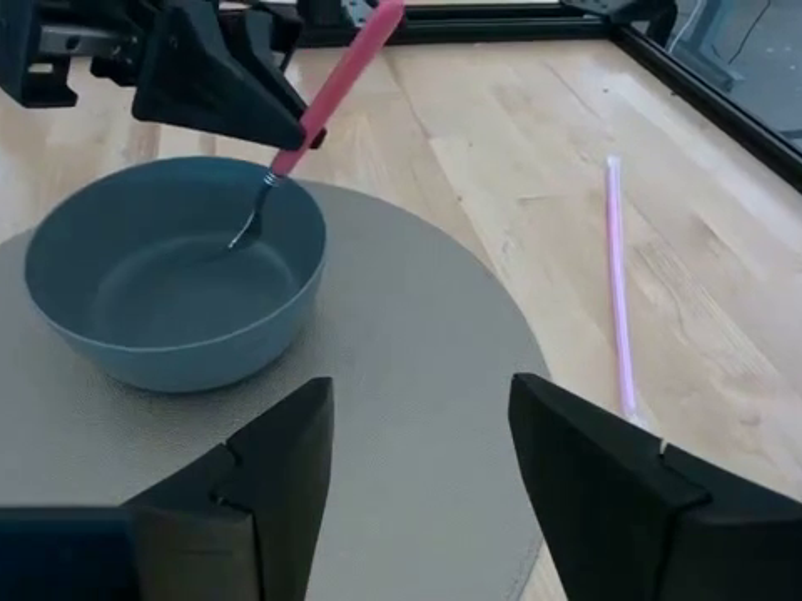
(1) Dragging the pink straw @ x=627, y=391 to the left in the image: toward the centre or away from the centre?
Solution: Toward the centre.
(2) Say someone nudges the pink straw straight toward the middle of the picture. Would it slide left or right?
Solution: Left.
